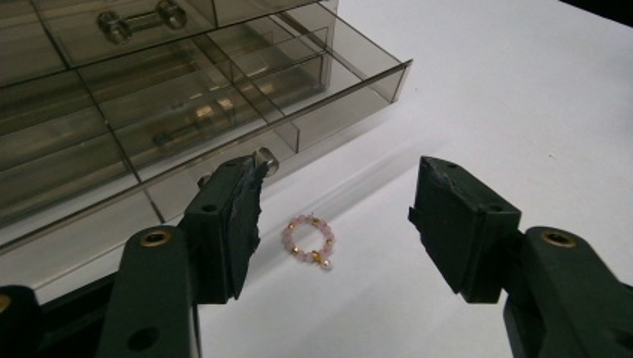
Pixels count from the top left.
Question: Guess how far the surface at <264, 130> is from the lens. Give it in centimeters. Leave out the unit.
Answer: 14.0

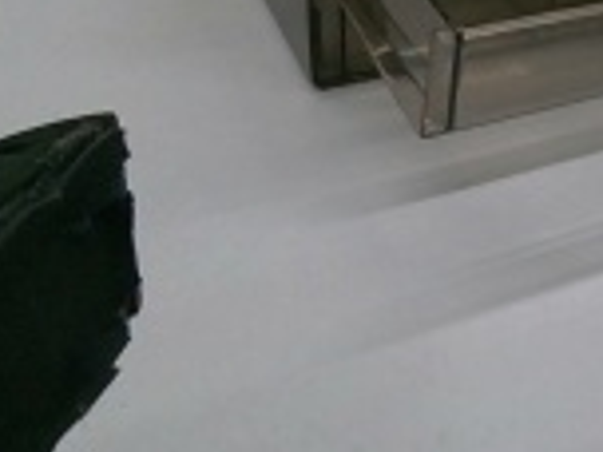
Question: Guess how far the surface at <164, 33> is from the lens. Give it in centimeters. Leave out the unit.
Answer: 29.4

